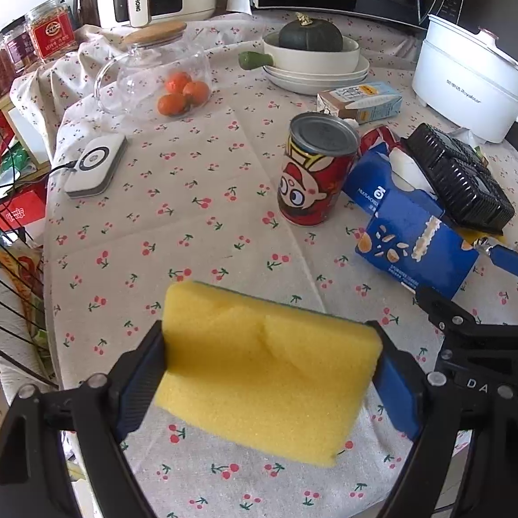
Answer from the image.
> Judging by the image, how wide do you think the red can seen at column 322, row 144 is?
Roughly 45 millimetres.
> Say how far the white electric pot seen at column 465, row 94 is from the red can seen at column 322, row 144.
Roughly 349 millimetres.
